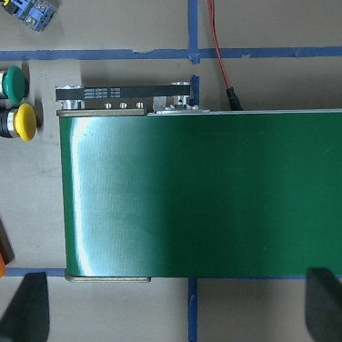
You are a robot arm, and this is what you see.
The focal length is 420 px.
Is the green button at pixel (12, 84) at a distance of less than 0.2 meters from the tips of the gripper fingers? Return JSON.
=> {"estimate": false}
